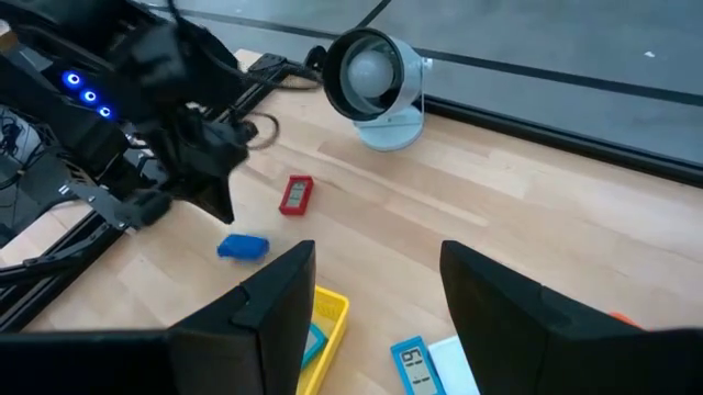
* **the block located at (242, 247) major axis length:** 0.072m
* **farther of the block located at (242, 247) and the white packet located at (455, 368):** the block
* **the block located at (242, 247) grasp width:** 0.037m
